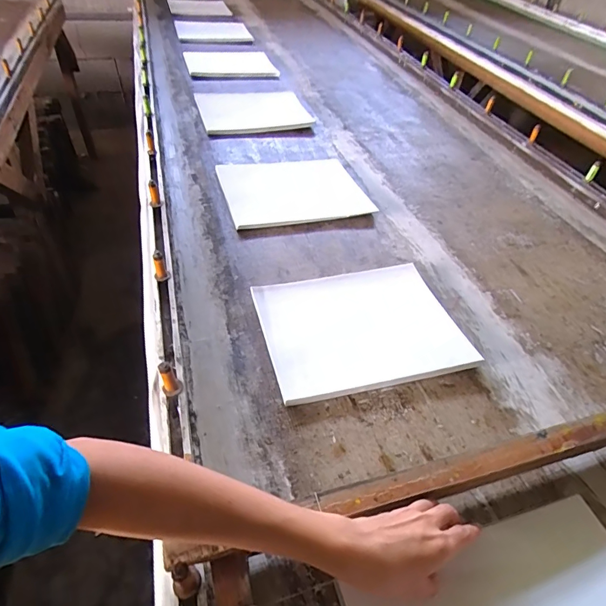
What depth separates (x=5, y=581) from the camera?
1.011 meters

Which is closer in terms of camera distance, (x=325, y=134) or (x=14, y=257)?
(x=325, y=134)

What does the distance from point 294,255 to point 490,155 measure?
2.233 feet

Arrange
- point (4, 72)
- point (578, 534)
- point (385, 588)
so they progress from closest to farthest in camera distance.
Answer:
point (385, 588) < point (578, 534) < point (4, 72)

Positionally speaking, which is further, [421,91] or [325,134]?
[421,91]

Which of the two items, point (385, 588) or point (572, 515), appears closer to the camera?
point (385, 588)

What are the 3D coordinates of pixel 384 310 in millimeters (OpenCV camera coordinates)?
(120, 12, 609)

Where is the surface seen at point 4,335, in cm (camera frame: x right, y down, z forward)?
(-90.3, 9.7, 124.5)

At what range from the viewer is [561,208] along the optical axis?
87.3 cm

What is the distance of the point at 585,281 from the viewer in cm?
70.7

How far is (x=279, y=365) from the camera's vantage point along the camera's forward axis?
0.538 m

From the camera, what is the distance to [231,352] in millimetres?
546

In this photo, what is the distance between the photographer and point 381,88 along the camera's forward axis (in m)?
1.333

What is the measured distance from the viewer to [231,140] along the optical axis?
0.990m

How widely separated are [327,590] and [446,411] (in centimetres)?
24.3

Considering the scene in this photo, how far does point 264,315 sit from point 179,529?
12.90 inches

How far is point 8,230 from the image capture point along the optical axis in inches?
48.66

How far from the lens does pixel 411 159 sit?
1000mm

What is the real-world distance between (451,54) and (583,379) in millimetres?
1745

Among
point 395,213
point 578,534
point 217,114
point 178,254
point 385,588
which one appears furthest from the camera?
point 217,114

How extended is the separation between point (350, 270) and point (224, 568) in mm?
461

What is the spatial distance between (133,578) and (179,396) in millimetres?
917

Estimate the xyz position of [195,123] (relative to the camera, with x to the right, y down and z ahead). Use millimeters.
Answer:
(-270, -450, 1037)
